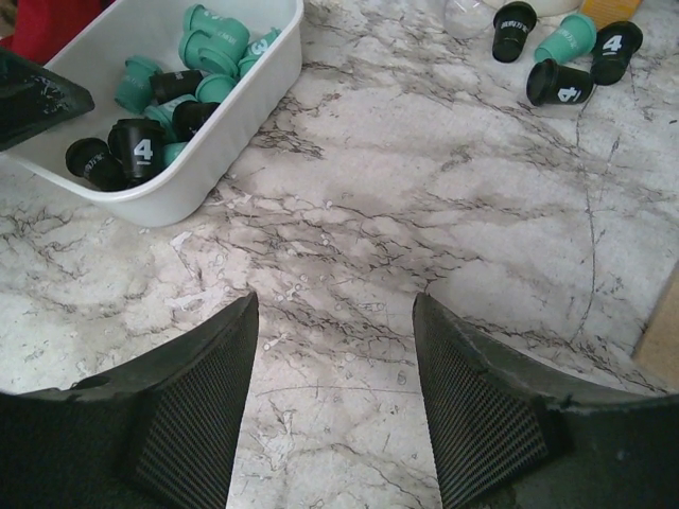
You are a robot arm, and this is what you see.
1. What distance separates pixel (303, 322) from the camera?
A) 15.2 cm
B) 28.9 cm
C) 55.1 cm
B
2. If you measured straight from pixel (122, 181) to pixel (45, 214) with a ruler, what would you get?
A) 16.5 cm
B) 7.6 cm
B
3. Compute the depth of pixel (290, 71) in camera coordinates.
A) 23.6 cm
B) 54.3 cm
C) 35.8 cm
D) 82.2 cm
C
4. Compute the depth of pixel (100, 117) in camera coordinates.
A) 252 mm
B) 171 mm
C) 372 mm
C
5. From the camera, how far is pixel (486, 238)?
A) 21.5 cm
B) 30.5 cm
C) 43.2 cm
B
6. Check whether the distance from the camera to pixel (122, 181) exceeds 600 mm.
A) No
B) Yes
A
